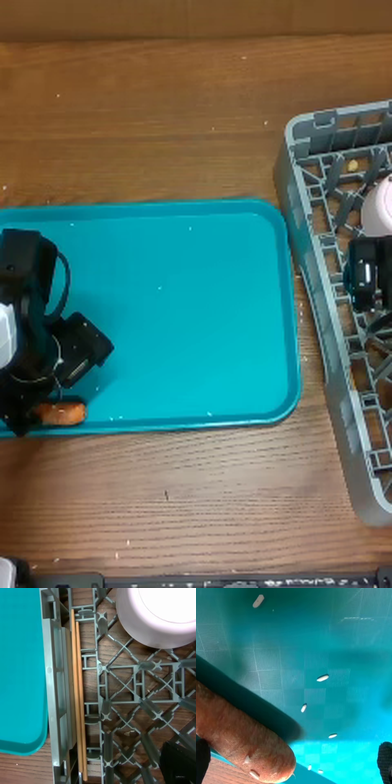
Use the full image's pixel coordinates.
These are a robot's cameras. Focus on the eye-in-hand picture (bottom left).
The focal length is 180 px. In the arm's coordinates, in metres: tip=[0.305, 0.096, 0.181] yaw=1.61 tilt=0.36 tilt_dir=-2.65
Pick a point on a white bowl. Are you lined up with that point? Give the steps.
White bowl: at (176, 615)
Where the gripper would land: (96, 696)
Error right in the image: about 0.078 m
Error up in the image: about 0.092 m
Image right, in the arm's axes = (cos(yaw), sin(yaw)) = (cos(1.61), sin(1.61)) = (-0.039, 0.999)
Image up, in the arm's axes = (-sin(yaw), cos(yaw)) = (-0.999, -0.039)
Move = error right * image right + error up * image up = 0.078 * (-0.039, 0.999) + 0.092 * (-0.999, -0.039) = (-0.095, 0.074) m
New position = tip + move = (0.305, 0.096) + (-0.095, 0.074) = (0.210, 0.170) m
Distance to move = sqrt((-0.095)^2 + 0.074^2) = 0.120 m
Lined up (within 0.02 m)? 0.120 >= 0.02, so no
